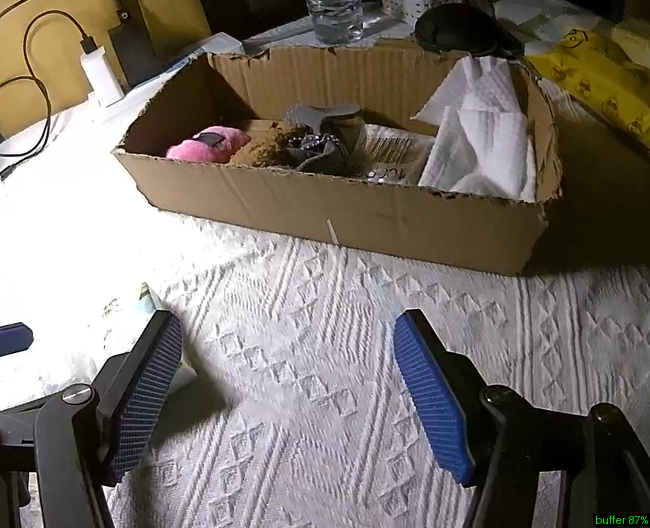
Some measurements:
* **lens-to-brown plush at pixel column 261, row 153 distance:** 21.5 centimeters.
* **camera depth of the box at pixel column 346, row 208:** 19.9 centimeters.
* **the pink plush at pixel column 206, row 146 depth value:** 25.0 centimeters.
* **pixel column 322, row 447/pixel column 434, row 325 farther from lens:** Pixel column 434, row 325.
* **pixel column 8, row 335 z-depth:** 17.9 centimeters.
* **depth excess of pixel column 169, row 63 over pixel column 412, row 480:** 23.2 centimeters.
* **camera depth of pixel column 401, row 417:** 17.8 centimeters.
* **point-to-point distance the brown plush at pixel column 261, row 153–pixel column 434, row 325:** 13.3 centimeters.
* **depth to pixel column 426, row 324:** 11.1 centimeters.
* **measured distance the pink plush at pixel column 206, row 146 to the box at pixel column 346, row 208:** 11.4 centimeters.
